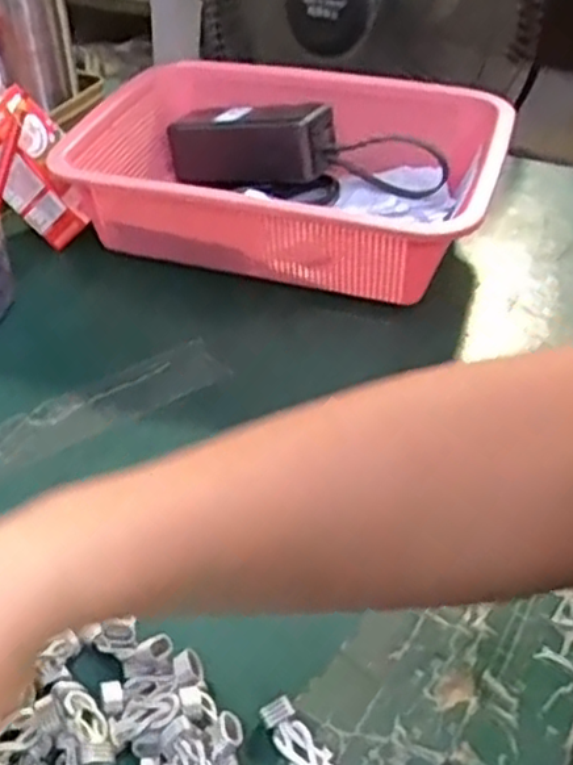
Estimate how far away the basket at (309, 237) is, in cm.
64.3
